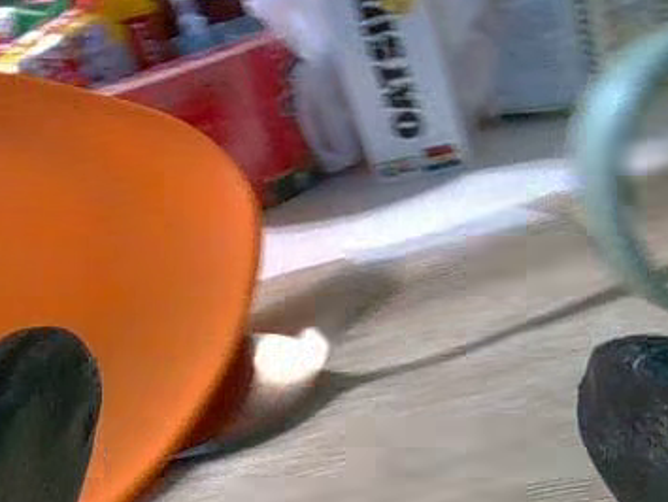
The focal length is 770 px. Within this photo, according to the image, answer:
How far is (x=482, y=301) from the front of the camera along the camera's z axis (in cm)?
21.0

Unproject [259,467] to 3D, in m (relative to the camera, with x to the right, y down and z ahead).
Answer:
(-0.016, 0.047, 0.163)

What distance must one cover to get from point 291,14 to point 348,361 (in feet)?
0.694

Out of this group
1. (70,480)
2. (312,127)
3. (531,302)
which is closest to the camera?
(70,480)

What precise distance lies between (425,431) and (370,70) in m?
0.226

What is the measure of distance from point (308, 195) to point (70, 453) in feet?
1.031

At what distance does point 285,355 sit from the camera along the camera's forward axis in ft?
0.675

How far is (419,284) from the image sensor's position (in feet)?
0.768

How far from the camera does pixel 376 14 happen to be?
0.338 meters

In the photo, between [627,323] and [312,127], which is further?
[312,127]

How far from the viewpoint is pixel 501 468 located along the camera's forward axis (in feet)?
0.460

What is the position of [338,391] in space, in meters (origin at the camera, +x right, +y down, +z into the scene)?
(0.001, 0.034, 0.185)

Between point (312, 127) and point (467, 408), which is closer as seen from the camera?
point (467, 408)

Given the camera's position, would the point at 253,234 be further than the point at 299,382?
Yes

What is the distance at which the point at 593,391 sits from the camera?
98 mm

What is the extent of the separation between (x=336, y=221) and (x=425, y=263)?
10.1 cm

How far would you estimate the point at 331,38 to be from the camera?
13.81 inches

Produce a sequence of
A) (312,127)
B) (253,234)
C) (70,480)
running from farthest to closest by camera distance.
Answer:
(312,127), (253,234), (70,480)

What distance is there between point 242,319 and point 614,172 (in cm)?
11.2

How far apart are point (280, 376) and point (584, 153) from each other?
100 mm

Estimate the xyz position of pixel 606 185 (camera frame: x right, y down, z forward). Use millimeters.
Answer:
(43, -10, 126)

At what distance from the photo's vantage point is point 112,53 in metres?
0.456

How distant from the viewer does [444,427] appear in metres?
0.158
